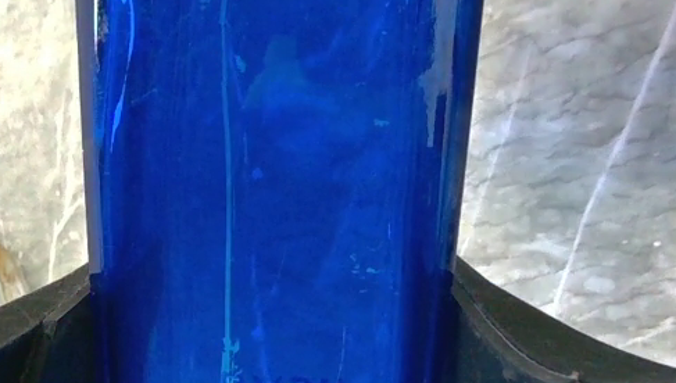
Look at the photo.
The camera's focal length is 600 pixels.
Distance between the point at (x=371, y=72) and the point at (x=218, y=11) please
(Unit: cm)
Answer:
Between the point at (x=371, y=72) and the point at (x=218, y=11), the distance is 2.4 cm.
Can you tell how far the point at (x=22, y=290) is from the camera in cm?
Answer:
The point at (x=22, y=290) appears at a camera distance of 39.7 cm.
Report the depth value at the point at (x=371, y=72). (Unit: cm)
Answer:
Seen from the camera, the point at (x=371, y=72) lies at a depth of 9.0 cm.
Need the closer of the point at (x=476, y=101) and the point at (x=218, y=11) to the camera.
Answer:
Checking the point at (x=476, y=101) against the point at (x=218, y=11), the one with less depth is the point at (x=218, y=11).
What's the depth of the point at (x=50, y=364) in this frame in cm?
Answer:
The camera sees the point at (x=50, y=364) at a depth of 8.3 cm.
